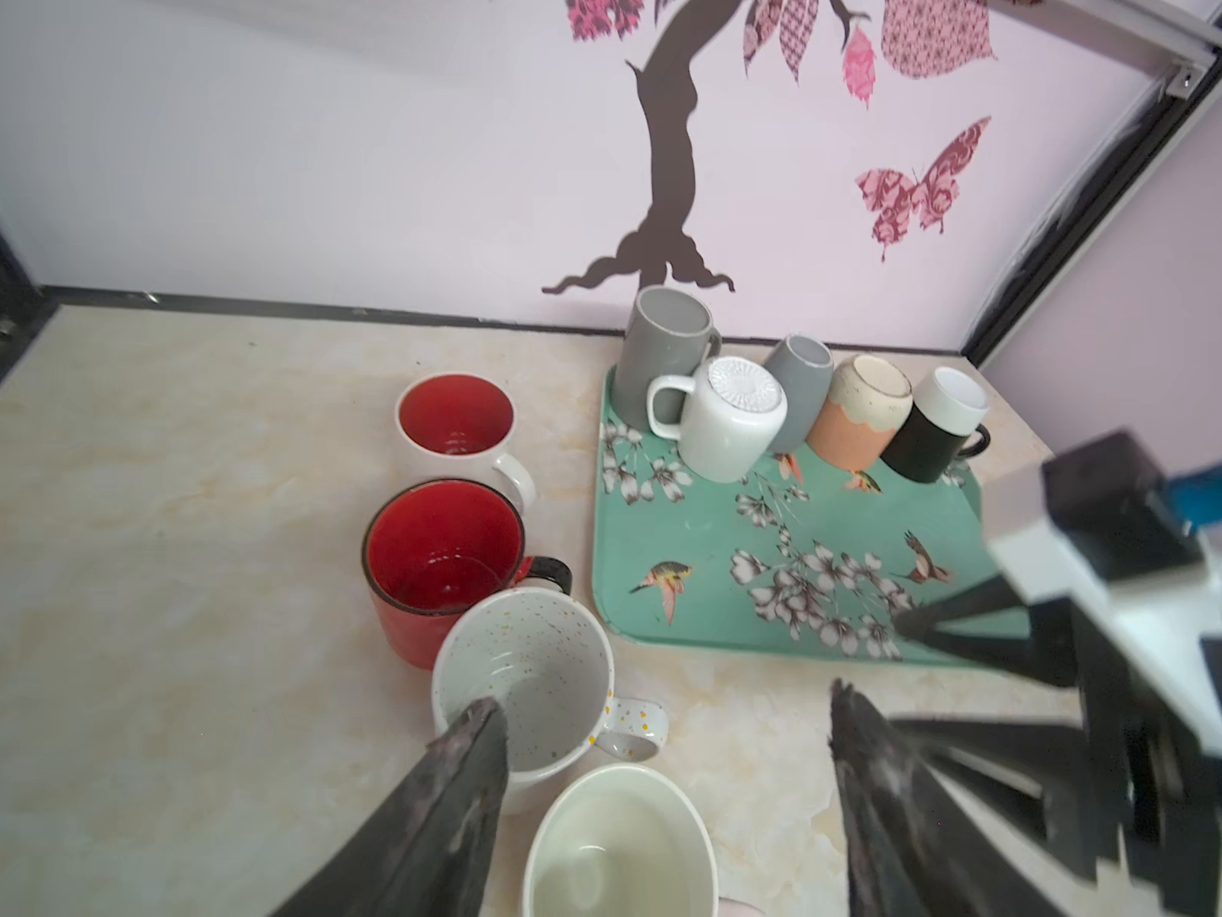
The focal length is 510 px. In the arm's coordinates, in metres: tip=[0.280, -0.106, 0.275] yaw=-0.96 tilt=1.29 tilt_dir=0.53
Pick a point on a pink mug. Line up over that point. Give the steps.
Pink mug: pixel (622, 848)
Where the gripper would land: below the image
Offset right in the image ≈ 0.039 m
Offset up in the image ≈ 0.028 m
Image right, in the arm's axes = (cos(yaw), sin(yaw)) = (cos(-0.96), sin(-0.96)) = (0.574, -0.819)
Image up, in the arm's axes = (-sin(yaw), cos(yaw)) = (0.819, 0.574)
Move = offset right * image right + offset up * image up = 0.039 * (0.574, -0.819) + 0.028 * (0.819, 0.574) = (0.045, -0.016) m
New position = tip + move = (0.280, -0.106) + (0.045, -0.016) = (0.325, -0.122) m
Length of the move = sqrt(0.045^2 + (-0.016)^2) = 0.048 m
Lined up before the move (within 0.02 m)? 0.048 >= 0.02, so no
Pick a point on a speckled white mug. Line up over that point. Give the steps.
Speckled white mug: pixel (526, 682)
Where the gripper would land: below the image
Offset right in the image ≈ -0.028 m
Offset up in the image ≈ 0.109 m
Image right, in the arm's axes = (cos(yaw), sin(yaw)) = (cos(-0.96), sin(-0.96)) = (0.574, -0.819)
Image up, in the arm's axes = (-sin(yaw), cos(yaw)) = (0.819, 0.574)
Move = offset right * image right + offset up * image up = -0.028 * (0.574, -0.819) + 0.109 * (0.819, 0.574) = (0.073, 0.085) m
New position = tip + move = (0.280, -0.106) + (0.073, 0.085) = (0.353, -0.021) m
Length of the move = sqrt(0.073^2 + 0.085^2) = 0.112 m
Lined up before the move (within 0.02 m)? 0.112 >= 0.02, so no
